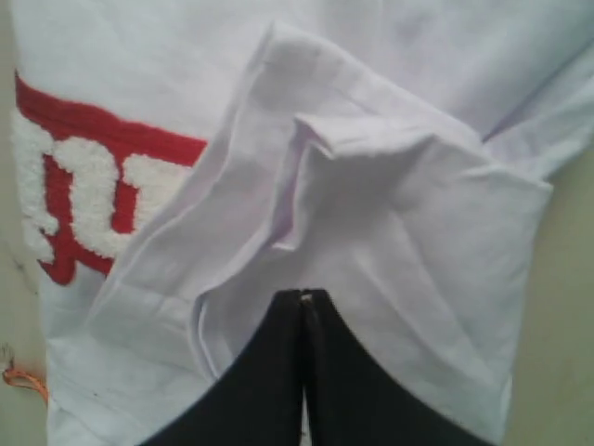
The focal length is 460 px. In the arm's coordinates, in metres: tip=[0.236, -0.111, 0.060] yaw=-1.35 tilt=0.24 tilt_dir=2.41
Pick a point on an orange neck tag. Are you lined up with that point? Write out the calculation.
Orange neck tag: pixel (22, 380)
Where the gripper would land: (336, 191)
Gap right in the image ≈ -0.197 m
Gap up in the image ≈ -0.159 m
Image right, in the arm's axes = (cos(yaw), sin(yaw)) = (cos(-1.35), sin(-1.35)) = (0.219, -0.976)
Image up, in the arm's axes = (-sin(yaw), cos(yaw)) = (0.976, 0.219)
Move = gap right × image right + gap up × image up = -0.197 × (0.219, -0.976) + (-0.159) × (0.976, 0.219) = (-0.198, 0.157) m
Goal = tip + move = (0.236, -0.111) + (-0.198, 0.157) = (0.038, 0.046) m
Length of the move = √((-0.198)² + 0.157²) = 0.253 m
Lined up (within 0.02 m)? 0.253 ≥ 0.02, so no
